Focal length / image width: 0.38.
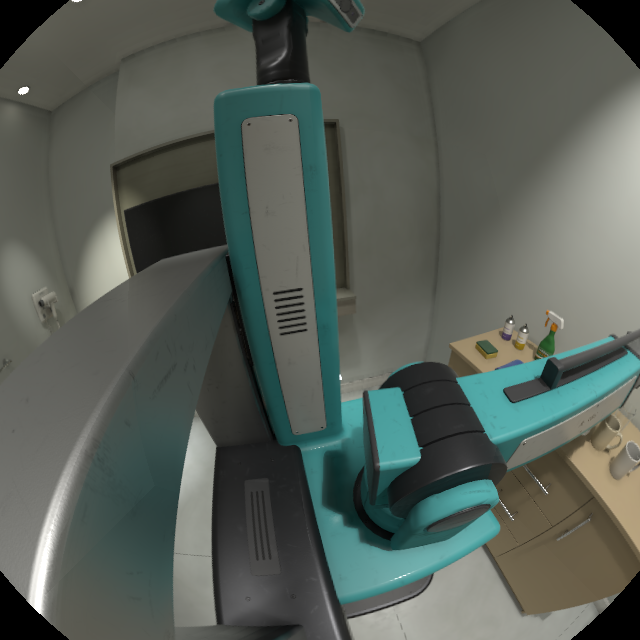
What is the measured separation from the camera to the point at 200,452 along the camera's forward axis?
1378 millimetres

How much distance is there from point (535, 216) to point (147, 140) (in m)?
1.997

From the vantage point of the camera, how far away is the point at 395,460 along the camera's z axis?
0.524 feet

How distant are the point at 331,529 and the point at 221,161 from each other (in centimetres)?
43.3

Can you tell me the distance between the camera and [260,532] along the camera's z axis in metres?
0.222

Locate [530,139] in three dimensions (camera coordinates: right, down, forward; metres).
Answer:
(0.931, -0.798, 0.575)

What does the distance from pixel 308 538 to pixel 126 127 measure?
6.029 feet

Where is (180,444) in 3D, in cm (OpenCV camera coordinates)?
(-5.4, 4.8, 7.6)

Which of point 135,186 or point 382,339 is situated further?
point 382,339

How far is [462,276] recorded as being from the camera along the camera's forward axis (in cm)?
134.5

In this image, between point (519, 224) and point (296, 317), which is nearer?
point (296, 317)

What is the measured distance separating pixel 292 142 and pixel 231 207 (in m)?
0.085

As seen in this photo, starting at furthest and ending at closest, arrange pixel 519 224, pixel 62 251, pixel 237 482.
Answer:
pixel 62 251 → pixel 519 224 → pixel 237 482

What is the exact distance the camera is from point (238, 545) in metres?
0.202

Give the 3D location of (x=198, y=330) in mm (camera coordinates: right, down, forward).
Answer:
(-69, 6, 128)

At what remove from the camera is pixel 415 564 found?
17.0 centimetres

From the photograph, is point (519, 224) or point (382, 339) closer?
point (519, 224)

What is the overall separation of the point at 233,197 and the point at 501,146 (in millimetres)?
1343

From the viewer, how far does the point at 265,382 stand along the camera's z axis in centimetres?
29.4

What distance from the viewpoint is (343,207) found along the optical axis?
1224 millimetres

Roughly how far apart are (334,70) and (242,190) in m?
1.501

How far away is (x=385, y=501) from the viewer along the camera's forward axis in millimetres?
190

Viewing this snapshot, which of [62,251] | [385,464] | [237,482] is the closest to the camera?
[385,464]
